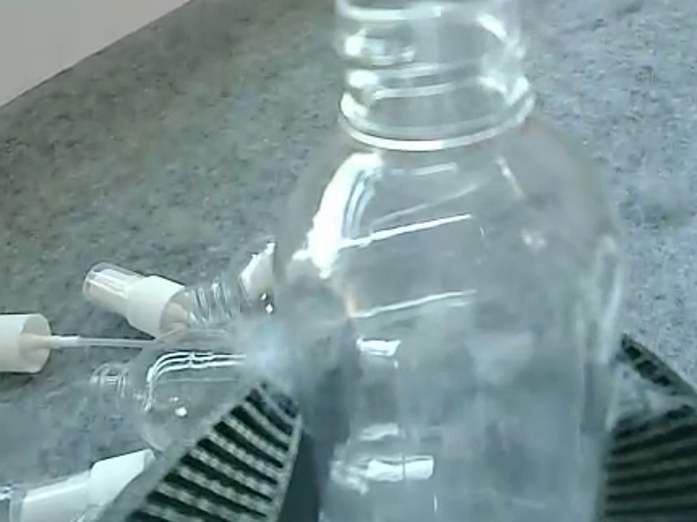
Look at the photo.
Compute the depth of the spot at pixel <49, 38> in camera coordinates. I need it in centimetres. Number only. 49.1
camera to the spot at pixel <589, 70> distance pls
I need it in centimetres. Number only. 38.2
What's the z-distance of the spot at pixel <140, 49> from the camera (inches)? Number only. 20.0
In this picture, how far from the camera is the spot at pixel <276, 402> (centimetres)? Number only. 11.9
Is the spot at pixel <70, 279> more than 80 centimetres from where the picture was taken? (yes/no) no
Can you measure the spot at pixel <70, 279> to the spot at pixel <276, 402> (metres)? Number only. 0.244
